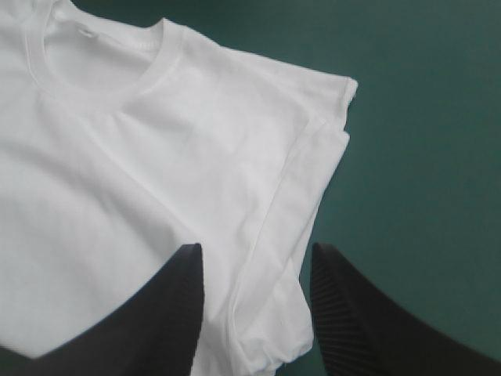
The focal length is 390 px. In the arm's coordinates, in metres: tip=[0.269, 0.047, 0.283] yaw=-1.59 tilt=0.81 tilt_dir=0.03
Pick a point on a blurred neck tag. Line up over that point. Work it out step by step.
Blurred neck tag: at (85, 32)
Where the gripper would land: (262, 319)
Error right in the picture ≈ -0.186 m
Error up in the picture ≈ 0.282 m
Picture right, in the arm's axes = (cos(yaw), sin(yaw)) = (cos(-1.59), sin(-1.59)) = (-0.019, -1.000)
Picture up, in the arm's axes = (-sin(yaw), cos(yaw)) = (1.000, -0.019)
Move = error right × picture right + error up × picture up = -0.186 × (-0.019, -1.000) + 0.282 × (1.000, -0.019) = (0.286, 0.181) m
New position = tip + move = (0.269, 0.047) + (0.286, 0.181) = (0.555, 0.228) m
Length of the move = √(0.286² + 0.181²) = 0.338 m
Lined up to begin with (within 0.02 m)? 0.338 ≥ 0.02, so no
